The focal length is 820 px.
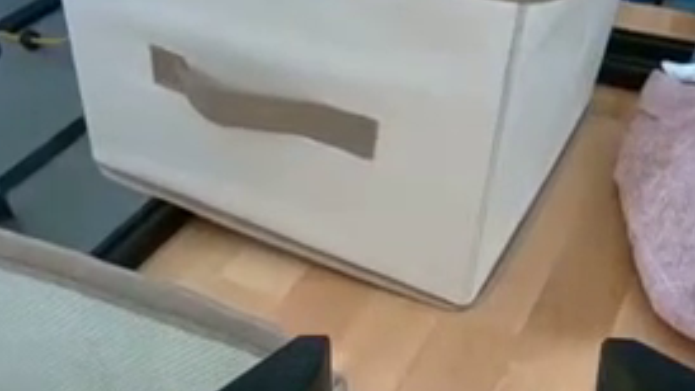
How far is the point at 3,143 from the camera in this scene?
2.542 meters

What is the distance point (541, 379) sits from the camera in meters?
0.452

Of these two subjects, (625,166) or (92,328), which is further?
(625,166)

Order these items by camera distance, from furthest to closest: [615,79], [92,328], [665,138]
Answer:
[615,79], [665,138], [92,328]

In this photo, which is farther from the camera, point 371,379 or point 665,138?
point 665,138

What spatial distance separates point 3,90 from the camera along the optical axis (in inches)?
110.68

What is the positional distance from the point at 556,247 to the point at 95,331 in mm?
385

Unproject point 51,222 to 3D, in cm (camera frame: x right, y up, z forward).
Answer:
(-79.6, -7.5, 223.7)

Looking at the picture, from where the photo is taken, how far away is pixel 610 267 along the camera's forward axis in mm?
525

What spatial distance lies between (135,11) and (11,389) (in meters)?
0.285

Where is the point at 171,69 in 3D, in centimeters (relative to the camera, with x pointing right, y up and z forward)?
(-10.4, 7.4, 49.4)

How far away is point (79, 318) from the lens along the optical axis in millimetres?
221

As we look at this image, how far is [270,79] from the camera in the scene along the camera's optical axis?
1.532ft

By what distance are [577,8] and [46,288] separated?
31.2 cm

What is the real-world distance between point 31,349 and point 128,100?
0.315 metres

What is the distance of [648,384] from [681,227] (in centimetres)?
45.6

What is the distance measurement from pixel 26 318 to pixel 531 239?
0.389 metres

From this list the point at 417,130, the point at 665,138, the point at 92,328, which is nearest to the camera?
the point at 92,328

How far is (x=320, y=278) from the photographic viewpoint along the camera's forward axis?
53.1cm

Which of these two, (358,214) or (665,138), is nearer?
(358,214)

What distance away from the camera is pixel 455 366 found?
1.517 feet

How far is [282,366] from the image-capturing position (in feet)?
0.309

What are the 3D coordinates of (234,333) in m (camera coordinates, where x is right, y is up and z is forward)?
(-0.027, -0.034, 0.200)
